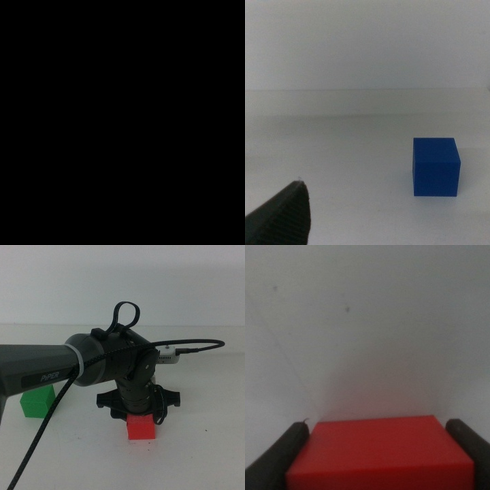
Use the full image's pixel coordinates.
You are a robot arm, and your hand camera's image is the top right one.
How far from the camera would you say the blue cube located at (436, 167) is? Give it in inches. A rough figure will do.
approximately 13 inches
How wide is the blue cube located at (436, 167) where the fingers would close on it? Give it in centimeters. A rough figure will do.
approximately 5 centimeters
